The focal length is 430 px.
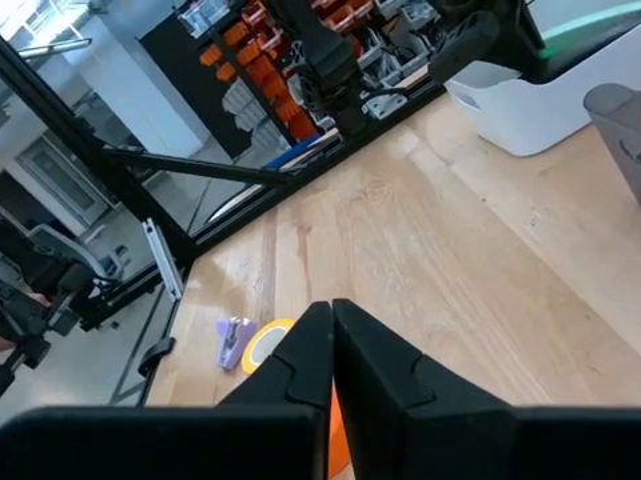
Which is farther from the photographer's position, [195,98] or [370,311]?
[195,98]

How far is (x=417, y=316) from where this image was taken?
0.341m

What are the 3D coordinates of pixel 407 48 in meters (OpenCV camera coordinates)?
(0.418, -0.929, 2.128)

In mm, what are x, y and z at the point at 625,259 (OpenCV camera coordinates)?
(186, 12, 277)

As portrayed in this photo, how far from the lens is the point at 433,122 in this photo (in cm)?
59.8

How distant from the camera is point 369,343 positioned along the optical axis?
0.260ft

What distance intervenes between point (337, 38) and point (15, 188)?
4.738 meters

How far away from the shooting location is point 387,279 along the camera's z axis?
1.300 ft

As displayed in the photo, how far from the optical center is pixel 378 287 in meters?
0.395

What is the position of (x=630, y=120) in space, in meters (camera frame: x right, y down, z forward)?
(0.192, -0.074, 0.283)

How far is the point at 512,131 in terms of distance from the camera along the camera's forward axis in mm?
405

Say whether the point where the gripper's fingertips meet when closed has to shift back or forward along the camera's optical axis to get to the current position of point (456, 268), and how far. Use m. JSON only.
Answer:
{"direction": "forward", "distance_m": 0.248}

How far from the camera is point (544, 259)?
0.313m

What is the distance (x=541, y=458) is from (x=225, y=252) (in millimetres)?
674

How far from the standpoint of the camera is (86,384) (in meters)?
2.751

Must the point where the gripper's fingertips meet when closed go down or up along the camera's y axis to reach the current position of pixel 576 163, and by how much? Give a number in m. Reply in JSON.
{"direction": "up", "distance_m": 0.082}

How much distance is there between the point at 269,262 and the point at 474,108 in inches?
11.87

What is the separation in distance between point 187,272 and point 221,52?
2.031 metres

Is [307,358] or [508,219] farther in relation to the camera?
[508,219]

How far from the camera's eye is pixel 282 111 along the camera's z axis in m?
2.543

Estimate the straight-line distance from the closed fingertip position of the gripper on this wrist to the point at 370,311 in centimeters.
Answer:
27.4

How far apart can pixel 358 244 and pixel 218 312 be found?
206mm

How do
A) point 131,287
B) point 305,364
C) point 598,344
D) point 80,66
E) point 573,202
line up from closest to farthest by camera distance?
point 305,364, point 598,344, point 573,202, point 131,287, point 80,66

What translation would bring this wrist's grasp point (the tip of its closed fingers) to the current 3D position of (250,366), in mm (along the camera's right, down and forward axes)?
(-64, 92, 265)

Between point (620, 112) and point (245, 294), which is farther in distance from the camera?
point (245, 294)

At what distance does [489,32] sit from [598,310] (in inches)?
8.38

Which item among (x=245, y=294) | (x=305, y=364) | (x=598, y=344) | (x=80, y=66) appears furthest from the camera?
(x=80, y=66)
